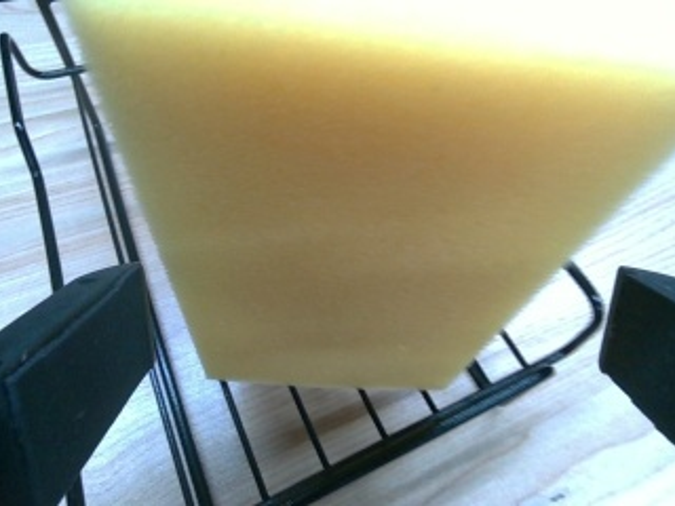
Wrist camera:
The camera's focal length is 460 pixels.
the spot at [665, 469] vs the spot at [361, 157] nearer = the spot at [361, 157]
the spot at [22, 435] to the yellow sponge at pixel [389, 180] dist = 6 centimetres
true distance the spot at [178, 251] to the spot at [359, 289] = 3 centimetres
depth of the yellow sponge at pixel [389, 180] = 6 centimetres
the spot at [355, 157] vs the spot at [359, 289] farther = the spot at [359, 289]
